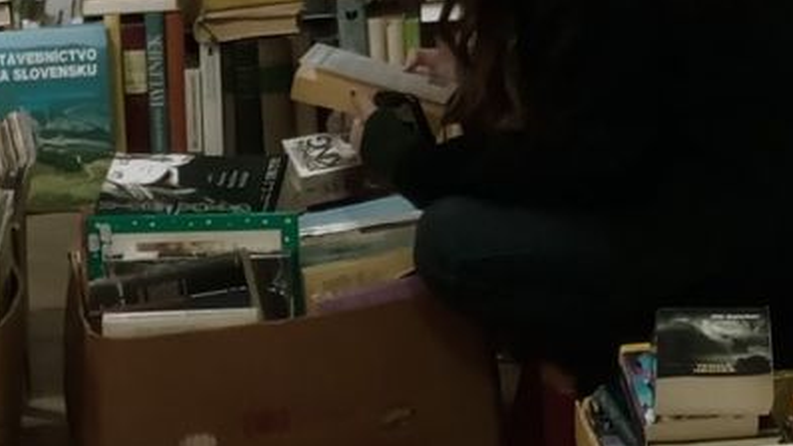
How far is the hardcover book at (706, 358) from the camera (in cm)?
282.6
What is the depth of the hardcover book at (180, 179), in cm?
375.4
